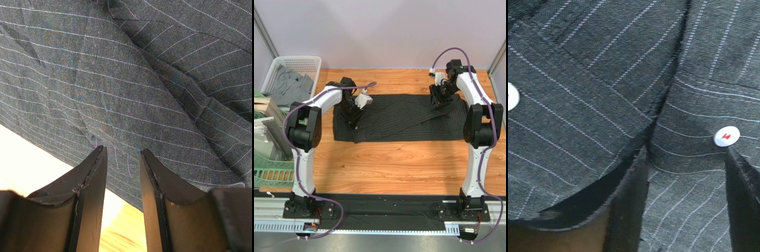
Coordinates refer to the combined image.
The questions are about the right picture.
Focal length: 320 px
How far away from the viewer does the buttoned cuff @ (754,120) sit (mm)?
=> 130 millimetres.
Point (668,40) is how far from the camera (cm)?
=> 11.4 centimetres.
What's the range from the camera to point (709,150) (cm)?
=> 13.8 centimetres.
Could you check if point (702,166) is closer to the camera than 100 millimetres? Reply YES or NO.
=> NO.
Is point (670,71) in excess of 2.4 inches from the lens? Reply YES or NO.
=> YES.
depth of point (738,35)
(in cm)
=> 10.9 centimetres.
